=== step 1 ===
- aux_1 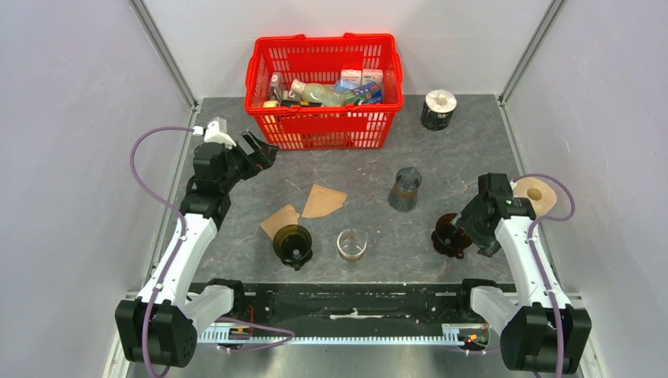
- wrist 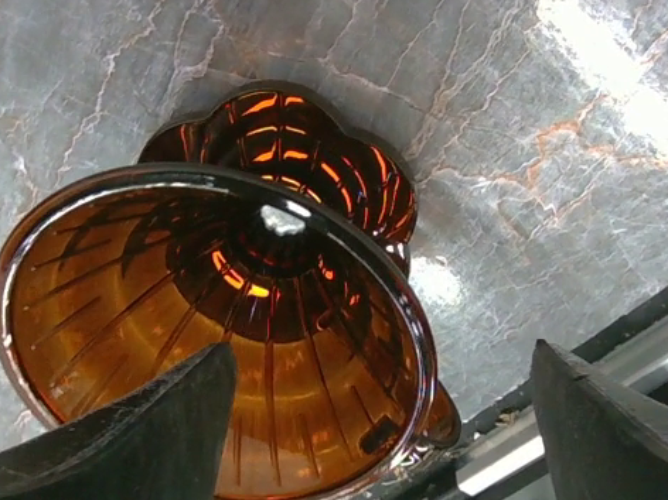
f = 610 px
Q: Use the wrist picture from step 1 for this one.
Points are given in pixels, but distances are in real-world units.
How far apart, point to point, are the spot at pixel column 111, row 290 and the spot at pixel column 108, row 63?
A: 2.9 inches
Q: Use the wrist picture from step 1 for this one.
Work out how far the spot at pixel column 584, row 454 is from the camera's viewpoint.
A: 4.1 inches
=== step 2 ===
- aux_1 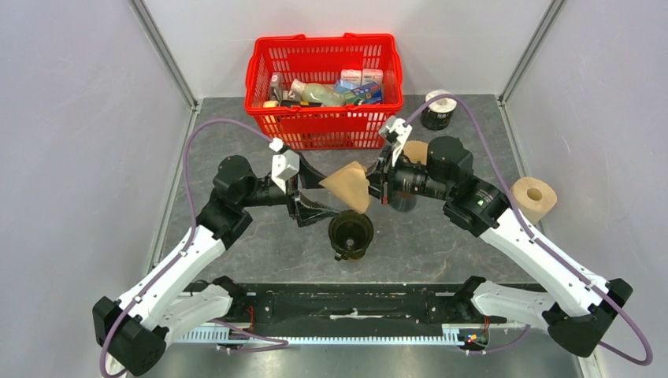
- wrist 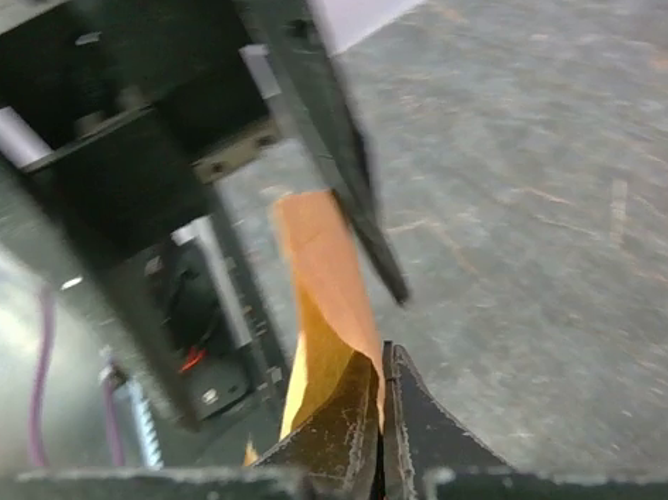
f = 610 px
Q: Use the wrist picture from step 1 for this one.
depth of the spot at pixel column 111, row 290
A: 6.9 inches
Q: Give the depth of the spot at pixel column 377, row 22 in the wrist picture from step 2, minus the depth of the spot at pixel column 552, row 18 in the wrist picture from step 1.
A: 22.4 inches
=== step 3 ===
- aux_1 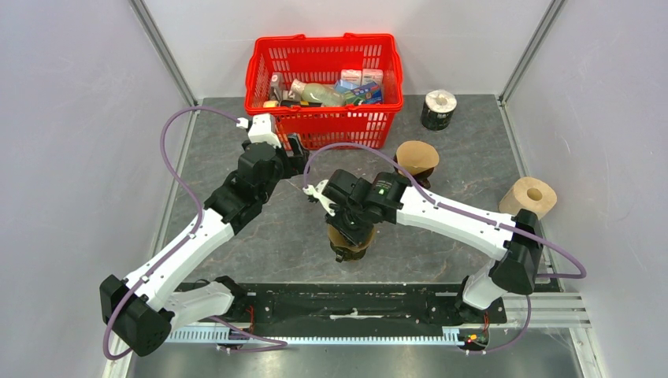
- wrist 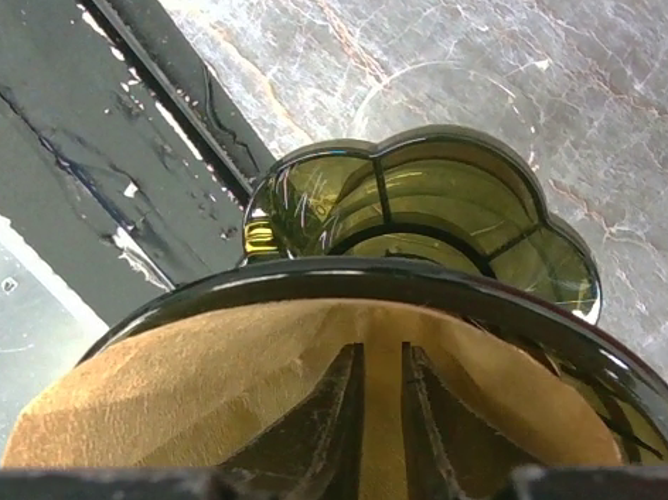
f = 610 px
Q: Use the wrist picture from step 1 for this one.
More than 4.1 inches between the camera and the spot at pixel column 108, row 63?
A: Yes
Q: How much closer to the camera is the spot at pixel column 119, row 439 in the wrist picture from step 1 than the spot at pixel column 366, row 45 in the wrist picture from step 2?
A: 25.3 inches
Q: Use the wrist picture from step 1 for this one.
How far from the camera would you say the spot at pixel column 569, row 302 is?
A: 8.7 inches
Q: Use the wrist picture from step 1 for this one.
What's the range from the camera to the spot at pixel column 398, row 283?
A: 5.0 inches
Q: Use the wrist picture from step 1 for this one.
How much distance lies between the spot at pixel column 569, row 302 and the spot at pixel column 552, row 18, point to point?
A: 4.0 inches
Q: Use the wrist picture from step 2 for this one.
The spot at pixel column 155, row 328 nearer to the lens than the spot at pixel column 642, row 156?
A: Yes
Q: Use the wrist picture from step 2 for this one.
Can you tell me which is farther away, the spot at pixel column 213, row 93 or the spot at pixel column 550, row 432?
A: The spot at pixel column 550, row 432
